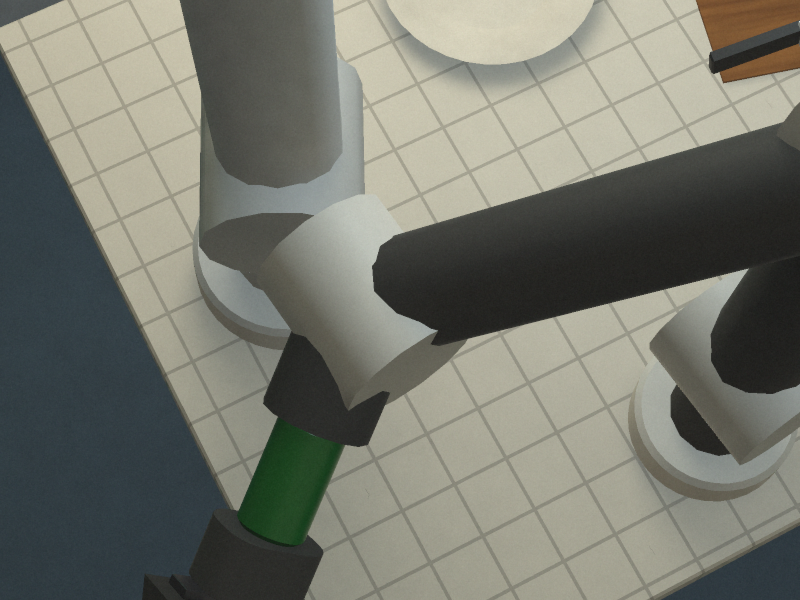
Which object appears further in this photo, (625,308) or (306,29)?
(625,308)

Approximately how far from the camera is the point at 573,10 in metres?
1.25

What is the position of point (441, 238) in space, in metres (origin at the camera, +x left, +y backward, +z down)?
(-0.021, -0.892, -0.031)

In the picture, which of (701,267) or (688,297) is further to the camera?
(688,297)

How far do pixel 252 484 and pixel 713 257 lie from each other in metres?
0.29

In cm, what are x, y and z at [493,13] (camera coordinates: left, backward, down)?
(-6.8, -126.0, -20.7)

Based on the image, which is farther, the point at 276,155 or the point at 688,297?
the point at 688,297

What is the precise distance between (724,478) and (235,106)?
42.1 cm

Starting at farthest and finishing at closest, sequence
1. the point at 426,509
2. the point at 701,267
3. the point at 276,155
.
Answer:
the point at 426,509 > the point at 276,155 > the point at 701,267

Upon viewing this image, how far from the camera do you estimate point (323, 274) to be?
0.91 meters

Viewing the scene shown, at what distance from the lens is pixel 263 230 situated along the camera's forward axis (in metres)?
1.00

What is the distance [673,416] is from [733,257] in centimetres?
31.3

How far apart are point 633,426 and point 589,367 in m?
0.06

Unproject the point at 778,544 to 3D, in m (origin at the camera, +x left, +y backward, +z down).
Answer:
(-0.380, -1.754, 0.246)

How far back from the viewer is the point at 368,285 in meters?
0.91

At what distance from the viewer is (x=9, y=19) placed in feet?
6.17

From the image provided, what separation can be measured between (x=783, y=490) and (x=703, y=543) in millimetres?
66

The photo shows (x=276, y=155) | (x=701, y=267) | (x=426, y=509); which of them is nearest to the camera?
(x=701, y=267)

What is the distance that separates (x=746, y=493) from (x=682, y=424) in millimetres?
72

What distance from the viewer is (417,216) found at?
1207 millimetres

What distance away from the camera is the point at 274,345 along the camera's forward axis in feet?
3.80

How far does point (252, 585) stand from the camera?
3.082 ft

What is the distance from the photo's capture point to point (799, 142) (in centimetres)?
79.0
